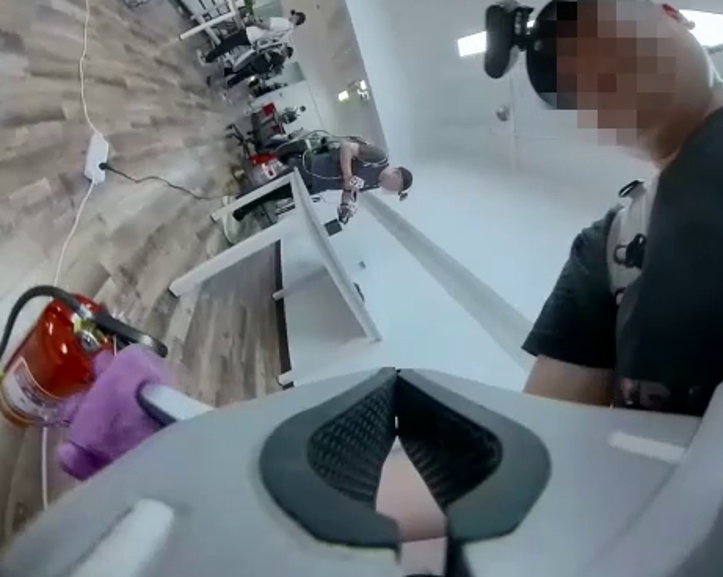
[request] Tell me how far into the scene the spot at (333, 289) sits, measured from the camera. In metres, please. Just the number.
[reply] 2.05
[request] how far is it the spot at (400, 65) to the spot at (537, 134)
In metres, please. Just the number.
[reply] 2.22
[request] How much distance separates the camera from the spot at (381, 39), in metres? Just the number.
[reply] 2.22
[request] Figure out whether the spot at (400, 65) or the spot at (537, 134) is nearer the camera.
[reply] spot at (537, 134)
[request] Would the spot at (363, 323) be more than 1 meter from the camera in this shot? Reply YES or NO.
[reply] YES
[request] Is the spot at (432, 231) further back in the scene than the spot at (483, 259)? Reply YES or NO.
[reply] YES
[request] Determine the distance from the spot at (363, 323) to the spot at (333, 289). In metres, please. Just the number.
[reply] 0.72
